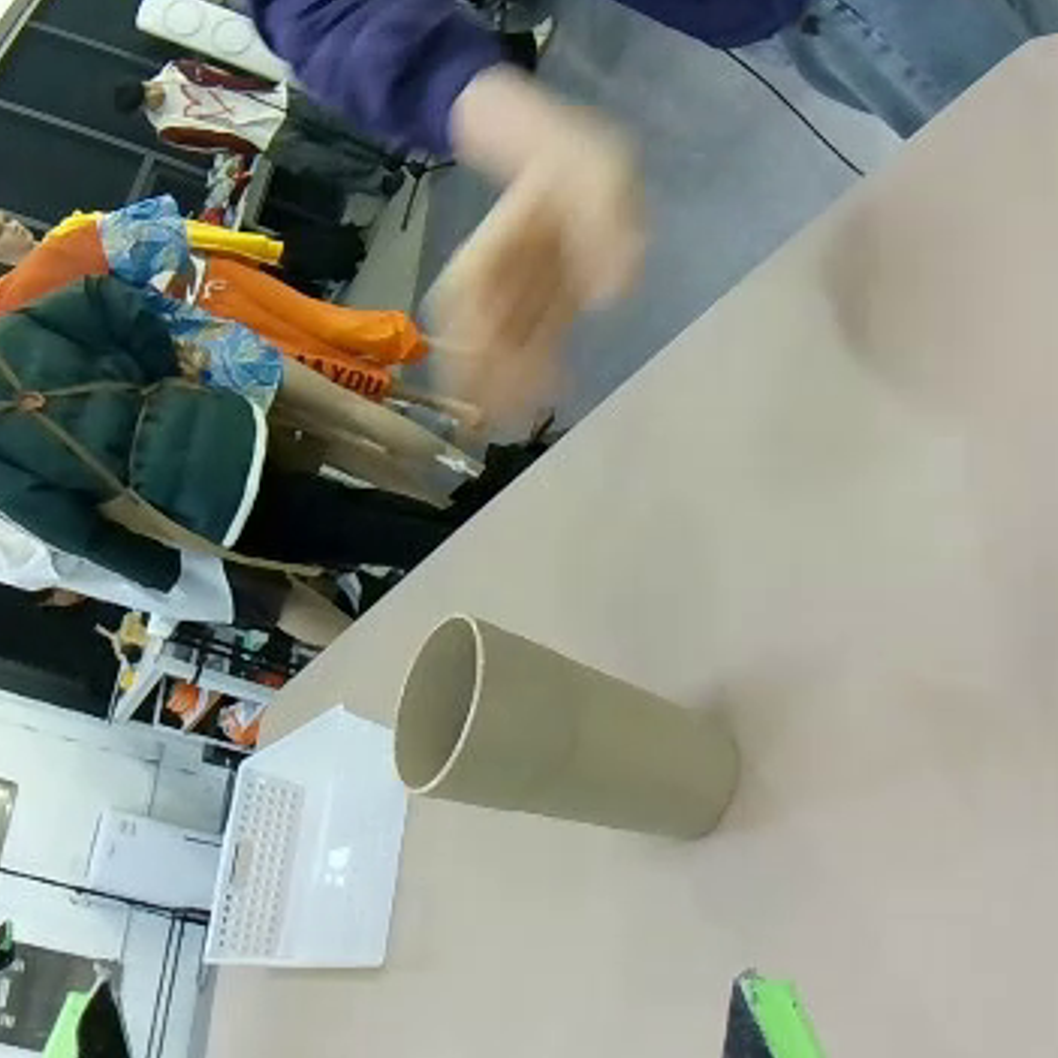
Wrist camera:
### To reach the basket at (257, 857), does the cup need to go left or right, judging by the image?
left

### is a 4 centimetres opening between the fingers wide enough for the cup? (yes/no)
no

### Tell me whether the cup has to head closer to the camera or farther from the camera to reach the basket at (257, 857).
farther

